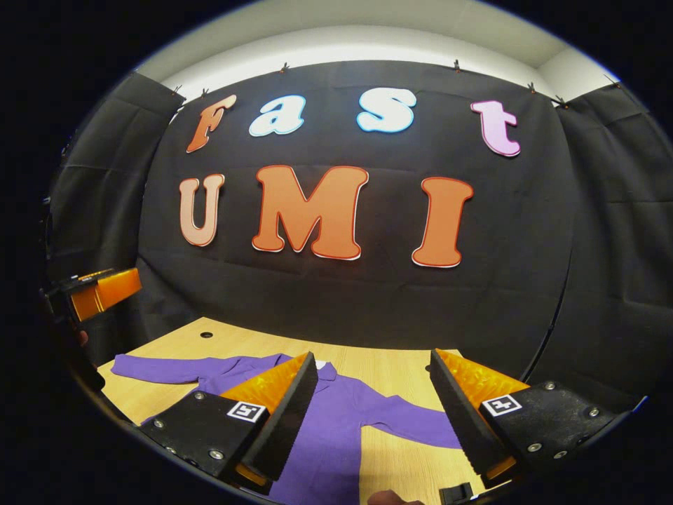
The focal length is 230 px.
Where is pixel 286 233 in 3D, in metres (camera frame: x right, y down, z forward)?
(-0.160, -0.069, 0.700)

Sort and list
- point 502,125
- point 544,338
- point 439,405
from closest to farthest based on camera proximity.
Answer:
point 439,405 < point 502,125 < point 544,338

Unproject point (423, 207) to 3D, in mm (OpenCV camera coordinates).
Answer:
(246, -150, 602)

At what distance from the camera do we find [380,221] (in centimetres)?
63.5

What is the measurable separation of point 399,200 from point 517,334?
0.742 metres

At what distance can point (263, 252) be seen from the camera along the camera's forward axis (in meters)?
0.738

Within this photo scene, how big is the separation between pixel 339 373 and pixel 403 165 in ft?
2.391

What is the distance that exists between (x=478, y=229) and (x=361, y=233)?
36.5 cm

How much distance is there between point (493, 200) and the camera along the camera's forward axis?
551 mm

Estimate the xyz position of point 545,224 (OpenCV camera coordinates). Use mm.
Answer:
(701, -119, 513)

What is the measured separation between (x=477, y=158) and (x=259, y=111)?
30.94 inches

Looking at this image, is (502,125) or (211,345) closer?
(502,125)

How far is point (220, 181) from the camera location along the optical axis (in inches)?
27.64

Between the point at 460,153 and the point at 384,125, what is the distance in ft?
0.820

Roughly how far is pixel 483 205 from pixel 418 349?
0.636 meters

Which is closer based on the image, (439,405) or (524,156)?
(439,405)

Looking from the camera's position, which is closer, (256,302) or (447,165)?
(447,165)

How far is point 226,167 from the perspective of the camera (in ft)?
2.281

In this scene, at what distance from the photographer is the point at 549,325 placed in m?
0.545

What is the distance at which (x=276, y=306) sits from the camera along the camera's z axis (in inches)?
31.20

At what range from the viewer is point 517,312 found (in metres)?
0.605

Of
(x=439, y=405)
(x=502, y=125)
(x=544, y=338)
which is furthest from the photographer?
(x=544, y=338)

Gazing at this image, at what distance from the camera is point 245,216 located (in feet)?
2.352
